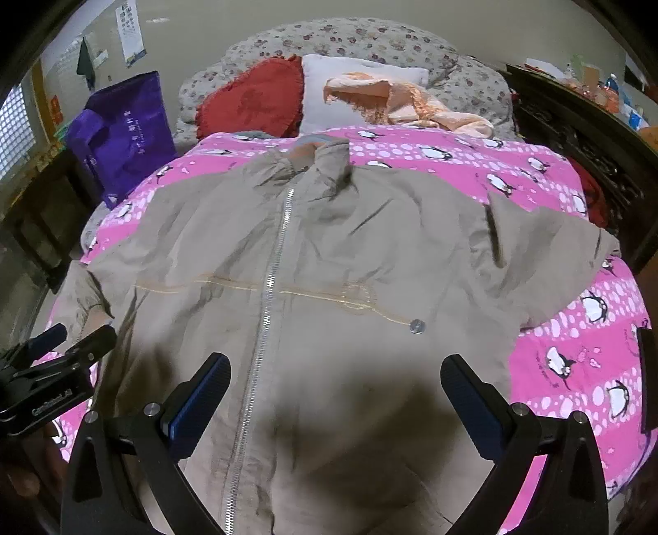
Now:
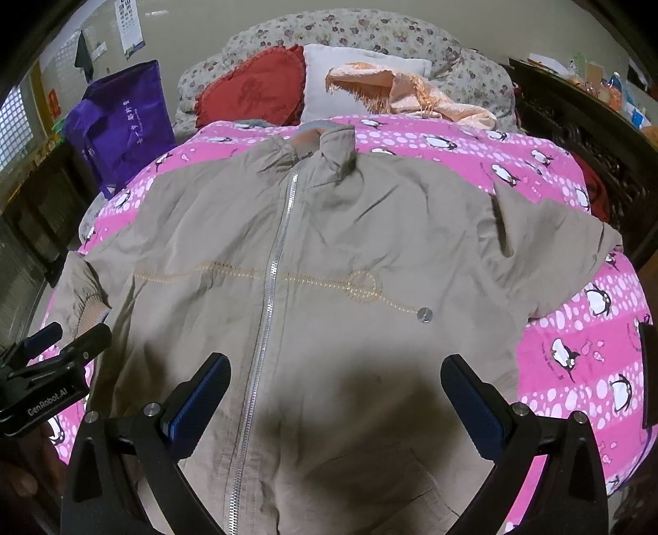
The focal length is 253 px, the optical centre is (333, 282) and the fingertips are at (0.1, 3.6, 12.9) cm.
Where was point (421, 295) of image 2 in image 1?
[414, 306]
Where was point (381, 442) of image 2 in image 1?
[374, 449]
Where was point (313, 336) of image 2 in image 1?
[308, 346]
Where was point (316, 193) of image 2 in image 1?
[311, 207]
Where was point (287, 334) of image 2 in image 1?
[283, 344]
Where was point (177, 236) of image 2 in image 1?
[177, 248]
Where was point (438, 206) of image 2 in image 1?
[431, 218]
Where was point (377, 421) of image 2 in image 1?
[371, 428]
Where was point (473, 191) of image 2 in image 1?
[467, 202]
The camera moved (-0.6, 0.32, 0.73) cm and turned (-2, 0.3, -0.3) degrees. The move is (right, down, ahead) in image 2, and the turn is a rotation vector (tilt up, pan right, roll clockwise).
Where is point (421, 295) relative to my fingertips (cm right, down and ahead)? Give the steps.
Same point in image 1: (414, 306)
Lens distortion: small
Corrected for the turn = (414, 306) rotated by (2, -0.3, 0.3) degrees = (412, 298)
Parallax in x = 412 - 421 = -9 px, too small to triangulate
Depth ≈ 22.6 cm
Right of the camera ≈ 8.1 cm
Down from the camera ≈ 1.3 cm
Offset = (right, down, depth) - fingertips = (8.1, 1.3, 22.6) - (0.1, 3.6, 12.9) = (8.0, -2.3, 9.7) cm
Would closing now pinch that exact spot? no
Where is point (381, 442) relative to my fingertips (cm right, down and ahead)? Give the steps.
Same point in image 1: (374, 449)
Lens distortion: too large to triangulate
Depth ≈ 16.2 cm
Right of the camera ≈ 3.6 cm
Down from the camera ≈ 12.1 cm
Offset = (right, down, depth) - fingertips = (3.6, 12.1, 16.2) - (0.1, 3.6, 12.9) = (3.5, 8.5, 3.3) cm
Would closing now pinch that exact spot? no
